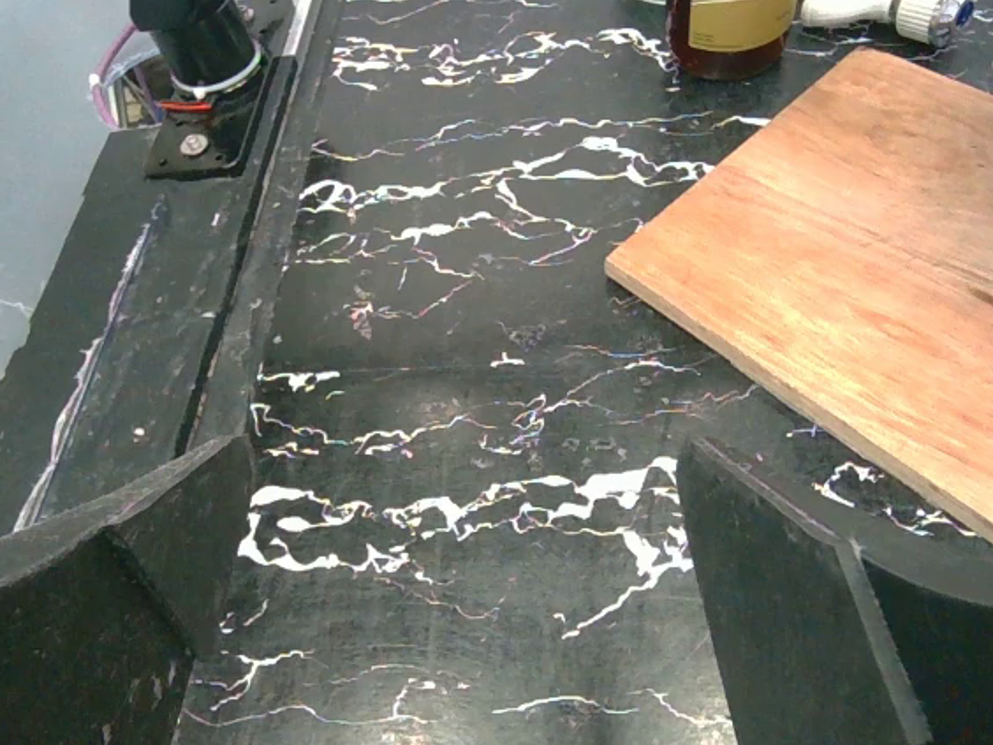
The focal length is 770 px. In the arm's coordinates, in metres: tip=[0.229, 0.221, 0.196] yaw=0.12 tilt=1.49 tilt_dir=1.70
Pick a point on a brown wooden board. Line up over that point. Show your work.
Brown wooden board: at (874, 256)
Going straight down, the gripper lands at: (531, 672)
Offset right in the picture ~ 0.175 m
Offset up in the picture ~ 0.175 m
Picture right, in the arm's axes = (cos(yaw), sin(yaw)) = (cos(0.12), sin(0.12)) = (0.993, 0.120)
Picture up, in the arm's axes = (-sin(yaw), cos(yaw)) = (-0.120, 0.993)
Move = offset right * picture right + offset up * picture up = 0.175 * (0.993, 0.120) + 0.175 * (-0.120, 0.993) = (0.153, 0.195) m
New position = tip + move = (0.229, 0.221) + (0.153, 0.195) = (0.382, 0.416) m
Distance to move = sqrt(0.153**2 + 0.195**2) = 0.248 m
Lined up before the move (within 0.02 m)? 0.248 >= 0.02, so no
